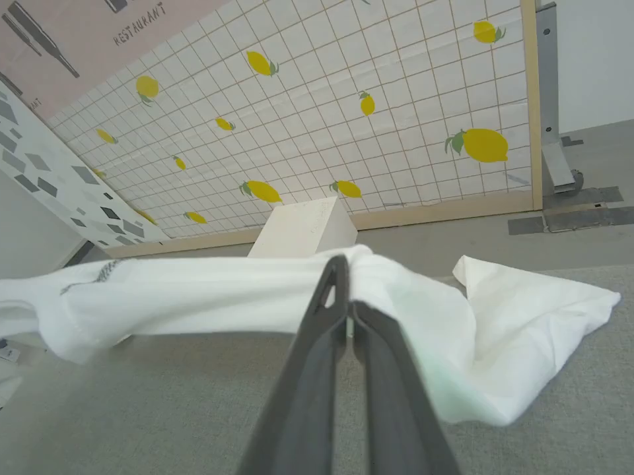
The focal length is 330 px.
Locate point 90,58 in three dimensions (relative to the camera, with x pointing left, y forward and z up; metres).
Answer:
(0.537, 0.781, 0.427)

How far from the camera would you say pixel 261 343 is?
0.332 meters

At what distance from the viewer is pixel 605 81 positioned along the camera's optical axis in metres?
0.635

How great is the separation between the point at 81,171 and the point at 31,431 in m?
0.997

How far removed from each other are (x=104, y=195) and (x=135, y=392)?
1.087 metres

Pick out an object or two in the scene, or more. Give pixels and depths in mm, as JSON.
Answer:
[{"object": "lemon-tiled wall", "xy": [378, 119], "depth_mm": 675}, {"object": "white box", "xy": [306, 228], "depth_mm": 837}]

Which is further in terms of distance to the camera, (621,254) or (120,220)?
(120,220)

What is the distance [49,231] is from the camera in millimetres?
1798

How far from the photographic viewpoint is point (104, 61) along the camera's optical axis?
777 millimetres

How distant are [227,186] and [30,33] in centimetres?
57.7

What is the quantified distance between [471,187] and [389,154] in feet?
0.666

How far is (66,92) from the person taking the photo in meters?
0.891

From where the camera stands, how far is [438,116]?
62.6 centimetres

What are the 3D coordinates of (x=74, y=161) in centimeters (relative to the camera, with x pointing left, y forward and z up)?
(81.4, 112.2, 25.5)

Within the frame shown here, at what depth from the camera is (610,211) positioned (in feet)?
2.032

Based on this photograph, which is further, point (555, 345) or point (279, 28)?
point (279, 28)

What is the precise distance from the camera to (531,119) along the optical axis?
1.874ft

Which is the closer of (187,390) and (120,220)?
(187,390)
